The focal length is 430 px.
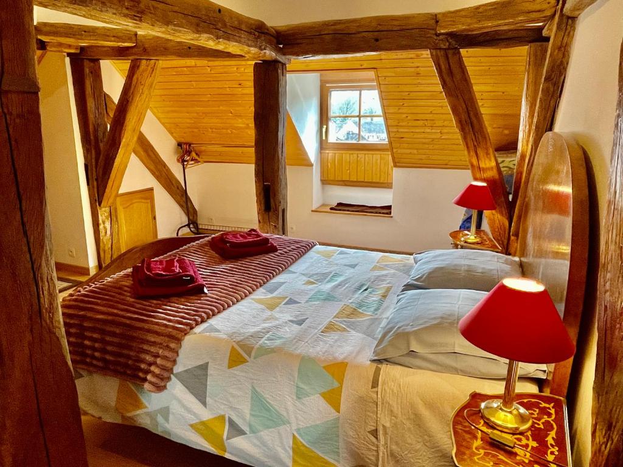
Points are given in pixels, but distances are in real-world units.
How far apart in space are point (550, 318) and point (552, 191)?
830mm

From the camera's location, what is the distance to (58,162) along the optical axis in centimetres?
413

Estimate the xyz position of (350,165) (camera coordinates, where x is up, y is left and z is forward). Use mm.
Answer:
(868, -490, 5395)

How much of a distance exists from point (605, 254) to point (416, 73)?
3.04 metres

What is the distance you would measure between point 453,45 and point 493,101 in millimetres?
1199

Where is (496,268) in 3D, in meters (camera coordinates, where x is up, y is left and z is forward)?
(-0.17, -0.92, 2.12)

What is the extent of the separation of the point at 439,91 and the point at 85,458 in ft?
12.0

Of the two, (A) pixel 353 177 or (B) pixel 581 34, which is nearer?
(B) pixel 581 34

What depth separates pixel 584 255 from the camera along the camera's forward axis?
1.26 m

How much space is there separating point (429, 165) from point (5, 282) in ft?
13.7

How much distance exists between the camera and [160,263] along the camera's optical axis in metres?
2.27

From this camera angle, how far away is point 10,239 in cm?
117

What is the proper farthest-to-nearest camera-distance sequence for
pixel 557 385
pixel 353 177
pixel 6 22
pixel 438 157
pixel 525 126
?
pixel 353 177 → pixel 438 157 → pixel 525 126 → pixel 557 385 → pixel 6 22

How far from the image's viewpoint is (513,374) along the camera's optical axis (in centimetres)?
125

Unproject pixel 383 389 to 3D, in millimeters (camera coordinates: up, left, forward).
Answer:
(-562, -260, 1531)

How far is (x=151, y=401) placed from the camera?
69.7 inches

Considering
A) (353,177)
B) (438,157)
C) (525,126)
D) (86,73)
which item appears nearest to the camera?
(525,126)

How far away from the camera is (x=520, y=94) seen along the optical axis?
3.60 m

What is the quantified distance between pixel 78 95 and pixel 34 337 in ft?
10.5

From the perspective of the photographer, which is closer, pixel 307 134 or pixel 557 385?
pixel 557 385

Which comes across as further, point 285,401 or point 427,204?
point 427,204

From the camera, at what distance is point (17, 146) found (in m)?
1.17

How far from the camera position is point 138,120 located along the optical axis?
3.84 m
